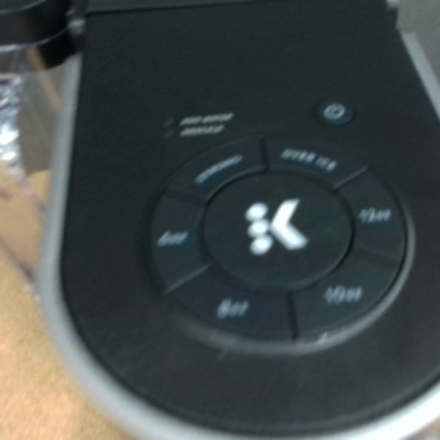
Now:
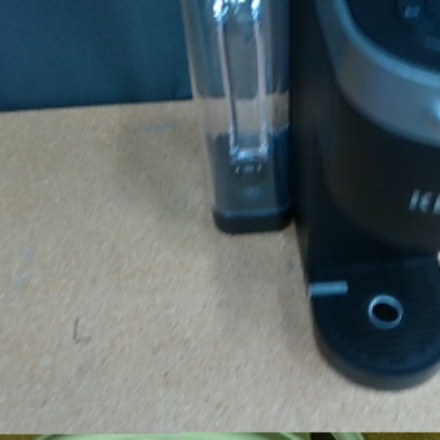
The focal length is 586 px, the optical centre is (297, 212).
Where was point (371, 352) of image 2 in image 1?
out of view
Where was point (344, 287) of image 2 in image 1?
out of view
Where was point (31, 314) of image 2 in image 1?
out of view
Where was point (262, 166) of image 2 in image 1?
hidden
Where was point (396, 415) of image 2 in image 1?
out of view
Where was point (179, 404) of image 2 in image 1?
out of view
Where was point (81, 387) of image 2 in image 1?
out of view
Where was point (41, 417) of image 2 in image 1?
out of view
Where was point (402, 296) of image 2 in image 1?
out of view
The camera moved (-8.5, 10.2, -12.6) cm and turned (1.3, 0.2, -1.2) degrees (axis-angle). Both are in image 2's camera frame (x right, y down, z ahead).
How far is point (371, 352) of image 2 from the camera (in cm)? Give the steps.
Same point in image 1: out of view, so can't triangulate
Depth by eye ~ 46.4 cm
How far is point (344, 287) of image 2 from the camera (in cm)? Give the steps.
Same point in image 1: out of view, so can't triangulate
Depth by eye ~ 50.2 cm
